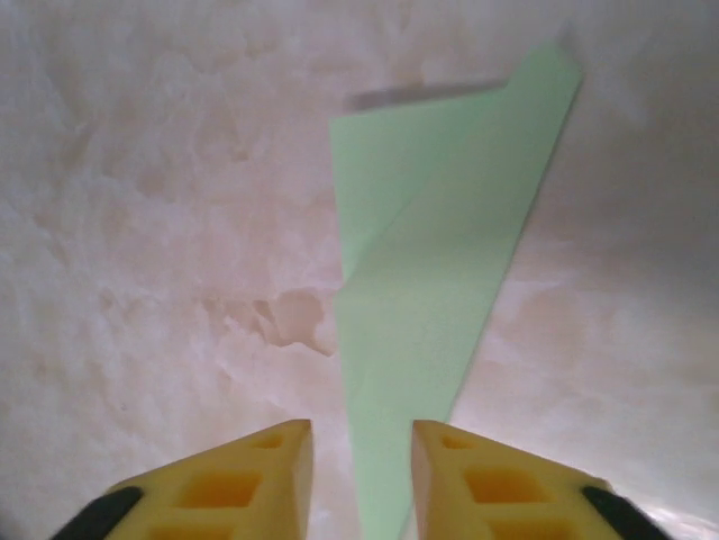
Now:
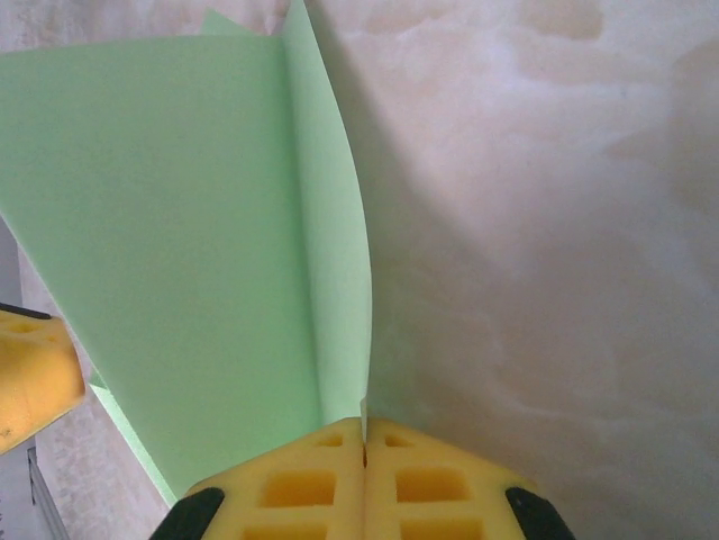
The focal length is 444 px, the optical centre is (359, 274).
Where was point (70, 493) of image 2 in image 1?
out of view
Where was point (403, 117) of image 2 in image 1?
[333, 119]
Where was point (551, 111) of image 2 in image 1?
[405, 118]
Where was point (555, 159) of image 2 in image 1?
[408, 139]
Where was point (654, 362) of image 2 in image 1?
[451, 225]
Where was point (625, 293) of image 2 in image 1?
[439, 196]
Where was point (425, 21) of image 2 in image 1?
[343, 70]
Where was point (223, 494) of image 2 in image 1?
on the gripper
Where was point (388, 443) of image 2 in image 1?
on the gripper
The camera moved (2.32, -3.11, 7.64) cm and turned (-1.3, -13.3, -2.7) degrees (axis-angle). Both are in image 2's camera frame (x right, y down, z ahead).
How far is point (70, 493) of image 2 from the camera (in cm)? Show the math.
Match in image 1: out of view, so can't triangulate
Depth by eye ≈ 39.8 cm
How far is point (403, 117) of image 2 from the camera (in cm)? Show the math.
Match in image 1: (333, 119)
Lens distortion: small
With the camera's turn undone = (333, 119) rotated by (1.3, 13.3, 2.7) degrees = (445, 106)
Disparity in x = 445 − 403 = 42 px
Pixels from centre = 445 − 359 = 86 px
Depth = (focal length × move right − pixels from centre × move ahead) / disparity = (444 × 2.32 − 86 × 7.64) / 42 = (1030.08 − 657.04) / 42 = 373.04 / 42 = 8.9 cm
